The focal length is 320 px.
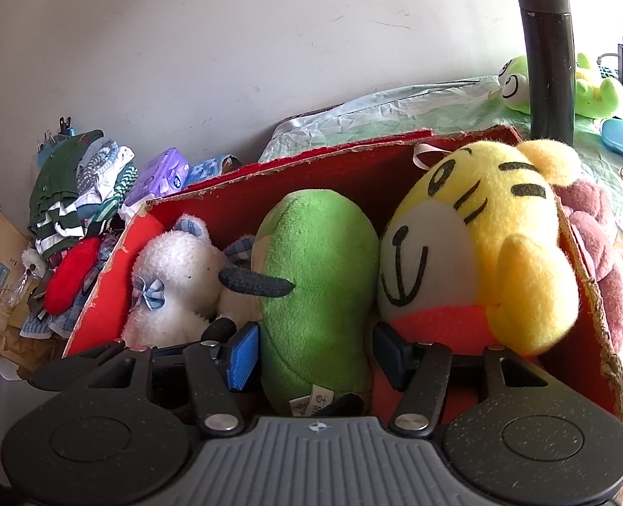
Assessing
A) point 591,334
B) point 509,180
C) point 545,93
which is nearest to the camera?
point 591,334

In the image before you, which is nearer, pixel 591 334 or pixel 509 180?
pixel 591 334

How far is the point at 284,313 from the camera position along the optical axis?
0.139 meters

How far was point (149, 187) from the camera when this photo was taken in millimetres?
494

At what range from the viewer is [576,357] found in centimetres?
8.6

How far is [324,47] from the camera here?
0.481 m

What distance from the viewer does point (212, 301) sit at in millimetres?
215

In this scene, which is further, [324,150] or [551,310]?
[324,150]

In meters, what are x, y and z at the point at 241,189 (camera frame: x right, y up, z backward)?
(-0.050, 0.045, -0.225)

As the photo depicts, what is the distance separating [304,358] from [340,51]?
0.530 meters

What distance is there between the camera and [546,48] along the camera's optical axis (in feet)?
0.675

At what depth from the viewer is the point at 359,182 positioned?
0.206 m

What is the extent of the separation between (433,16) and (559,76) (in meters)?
0.280

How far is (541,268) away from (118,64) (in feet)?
2.602

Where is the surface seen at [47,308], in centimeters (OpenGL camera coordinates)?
(-48.3, -10.2, -43.9)

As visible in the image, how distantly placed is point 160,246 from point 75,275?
40.5cm

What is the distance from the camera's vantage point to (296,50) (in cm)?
49.3
